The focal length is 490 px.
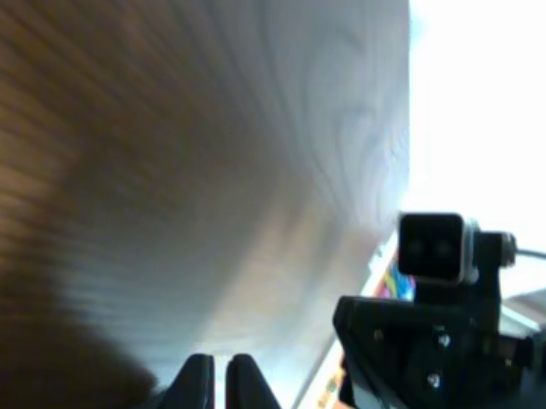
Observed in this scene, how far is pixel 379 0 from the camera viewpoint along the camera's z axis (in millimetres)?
335

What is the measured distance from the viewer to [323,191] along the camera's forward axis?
0.449 m

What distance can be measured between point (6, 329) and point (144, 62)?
3.82 inches

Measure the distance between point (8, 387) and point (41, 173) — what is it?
85mm

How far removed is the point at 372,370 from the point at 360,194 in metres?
0.374

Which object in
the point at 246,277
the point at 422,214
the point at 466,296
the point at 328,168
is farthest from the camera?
the point at 328,168

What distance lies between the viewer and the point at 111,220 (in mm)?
176

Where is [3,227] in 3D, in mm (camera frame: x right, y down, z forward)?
(-75, 7, 130)

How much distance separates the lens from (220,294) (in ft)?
1.068

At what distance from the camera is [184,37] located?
0.541 feet

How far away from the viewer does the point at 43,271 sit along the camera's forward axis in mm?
154

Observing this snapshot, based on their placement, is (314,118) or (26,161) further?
(314,118)

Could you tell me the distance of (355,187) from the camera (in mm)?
565

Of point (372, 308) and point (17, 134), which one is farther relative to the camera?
point (372, 308)

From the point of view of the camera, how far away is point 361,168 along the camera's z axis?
1.789ft

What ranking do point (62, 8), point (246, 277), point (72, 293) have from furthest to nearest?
point (246, 277)
point (72, 293)
point (62, 8)

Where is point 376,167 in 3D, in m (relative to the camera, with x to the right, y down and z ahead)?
(0.125, -0.046, 0.624)

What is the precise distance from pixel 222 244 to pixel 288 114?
0.084 m

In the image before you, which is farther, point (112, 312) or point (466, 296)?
point (466, 296)

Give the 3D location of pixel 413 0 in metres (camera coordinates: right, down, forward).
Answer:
(0.114, -0.168, 0.420)

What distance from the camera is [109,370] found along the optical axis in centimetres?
23.1

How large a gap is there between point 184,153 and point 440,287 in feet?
0.580

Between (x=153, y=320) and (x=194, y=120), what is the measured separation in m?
0.112
